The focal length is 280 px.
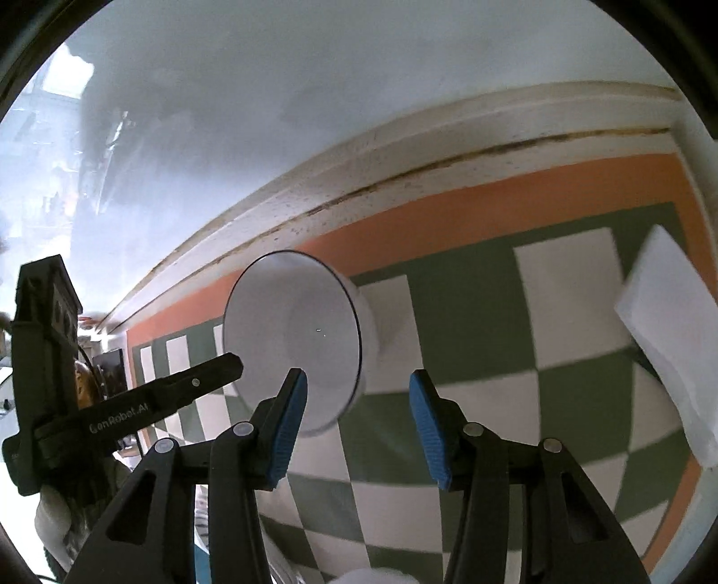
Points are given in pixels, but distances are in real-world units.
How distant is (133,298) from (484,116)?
0.519 metres

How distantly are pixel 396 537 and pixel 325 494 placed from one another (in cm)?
7.8

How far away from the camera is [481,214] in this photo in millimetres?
162

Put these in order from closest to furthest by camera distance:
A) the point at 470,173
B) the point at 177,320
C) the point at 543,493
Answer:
the point at 543,493 < the point at 470,173 < the point at 177,320

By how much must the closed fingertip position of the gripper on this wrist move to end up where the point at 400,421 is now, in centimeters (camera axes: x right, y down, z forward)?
(2.9, 4.6, 5.4)

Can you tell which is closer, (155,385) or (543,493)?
(543,493)

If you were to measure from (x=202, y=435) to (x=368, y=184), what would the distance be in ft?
1.182

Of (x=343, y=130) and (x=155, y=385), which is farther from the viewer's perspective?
(x=343, y=130)

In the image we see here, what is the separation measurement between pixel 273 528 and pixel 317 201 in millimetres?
362

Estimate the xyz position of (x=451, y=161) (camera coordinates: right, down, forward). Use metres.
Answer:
(0.066, -0.101, 0.170)

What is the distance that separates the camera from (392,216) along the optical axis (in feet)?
0.627

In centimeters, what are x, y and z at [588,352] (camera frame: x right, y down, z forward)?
(14.3, 3.0, 12.7)

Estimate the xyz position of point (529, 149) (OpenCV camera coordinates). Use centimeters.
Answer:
(11.9, -10.7, 14.4)

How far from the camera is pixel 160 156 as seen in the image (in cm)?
12.0

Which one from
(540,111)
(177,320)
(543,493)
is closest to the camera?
(543,493)

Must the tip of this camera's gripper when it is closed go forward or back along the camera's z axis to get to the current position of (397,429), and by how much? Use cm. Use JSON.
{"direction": "forward", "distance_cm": 5.5}

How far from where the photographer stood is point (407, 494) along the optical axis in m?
0.177

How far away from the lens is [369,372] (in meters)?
0.196

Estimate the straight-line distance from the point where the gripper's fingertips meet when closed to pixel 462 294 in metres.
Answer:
0.087

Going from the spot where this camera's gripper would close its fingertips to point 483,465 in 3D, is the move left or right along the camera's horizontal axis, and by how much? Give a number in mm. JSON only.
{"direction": "right", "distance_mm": 32}

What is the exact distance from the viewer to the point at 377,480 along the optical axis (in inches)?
7.45

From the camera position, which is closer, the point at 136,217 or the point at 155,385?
the point at 155,385

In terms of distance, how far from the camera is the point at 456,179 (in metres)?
0.170

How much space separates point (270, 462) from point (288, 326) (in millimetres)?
130

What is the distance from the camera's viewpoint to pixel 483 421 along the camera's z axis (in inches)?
6.19

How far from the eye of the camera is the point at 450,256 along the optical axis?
172 millimetres

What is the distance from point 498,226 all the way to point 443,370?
0.329 ft
